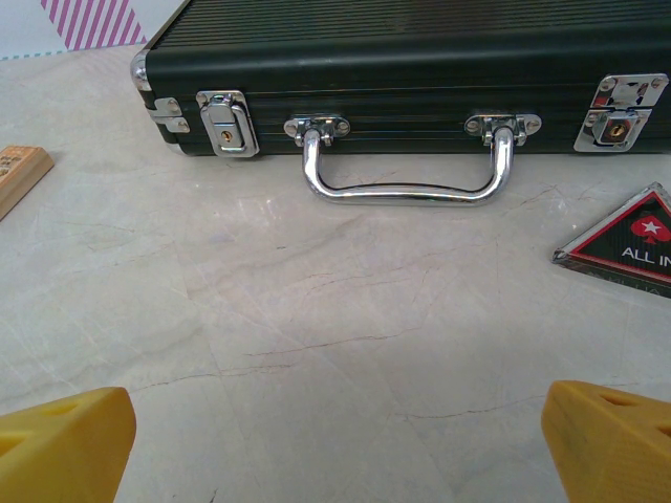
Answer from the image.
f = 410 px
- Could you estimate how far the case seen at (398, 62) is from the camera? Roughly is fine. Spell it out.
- One hundred ninety-one millimetres.
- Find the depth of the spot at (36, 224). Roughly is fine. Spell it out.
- Two hundred forty-three millimetres.
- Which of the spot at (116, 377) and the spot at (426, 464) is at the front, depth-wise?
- The spot at (426, 464).
